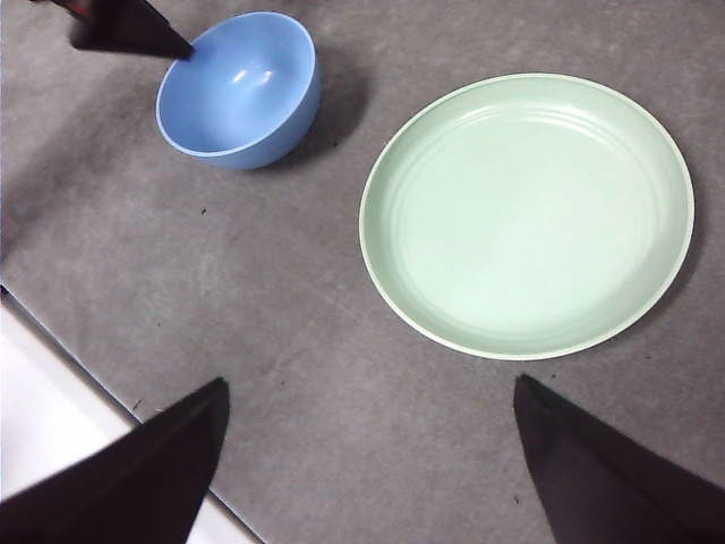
Vertical fingertip aim correction toward the blue bowl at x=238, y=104 (wrist cam):
up
lateral move to align with the blue bowl (inches):
left by 4.6
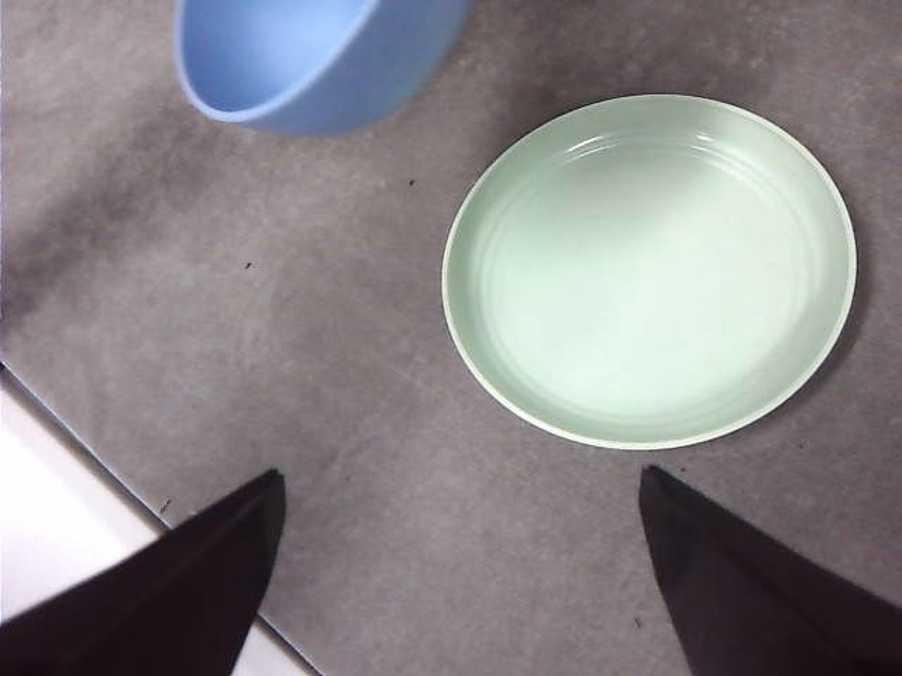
Vertical fingertip aim correction toward the blue bowl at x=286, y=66 (wrist cam):
up
lateral move to align with the green plate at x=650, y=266 (inches):
right by 4.0
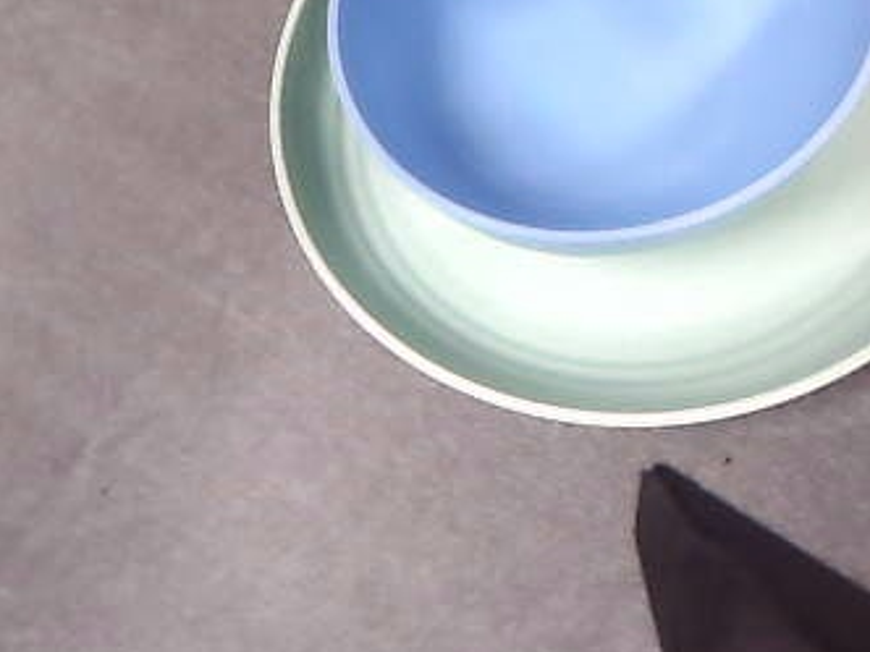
lateral move to align with the green plate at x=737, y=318 (inches):
right by 4.4
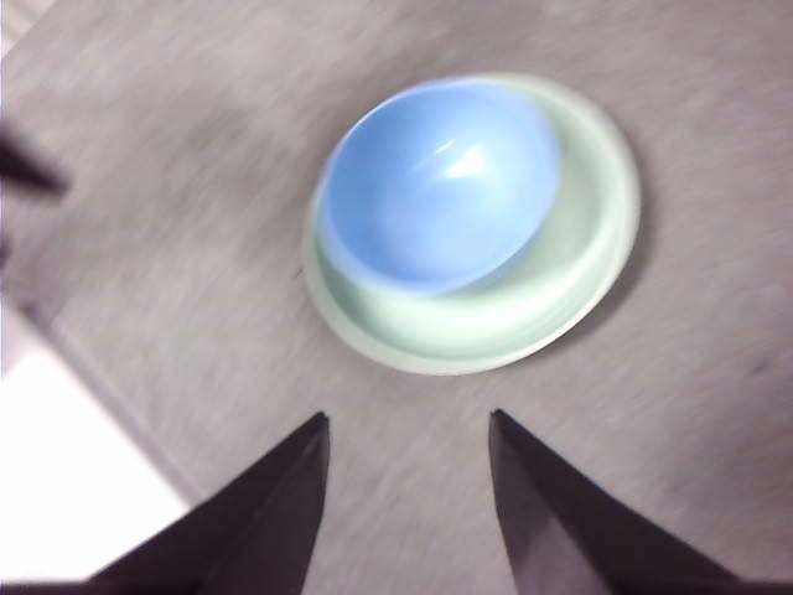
lateral move to align with the blue bowl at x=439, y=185 (inches):
right by 0.8
